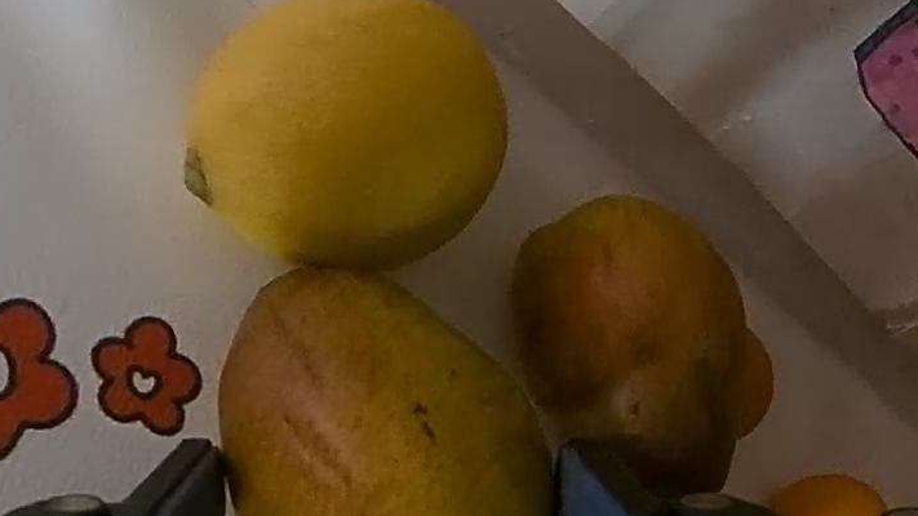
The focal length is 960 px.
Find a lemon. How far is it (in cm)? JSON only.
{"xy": [347, 130], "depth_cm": 16.1}
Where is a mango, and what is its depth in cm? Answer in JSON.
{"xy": [390, 467], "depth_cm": 13.2}
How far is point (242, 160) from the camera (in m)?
0.16
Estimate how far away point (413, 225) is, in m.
0.17
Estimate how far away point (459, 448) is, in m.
0.14
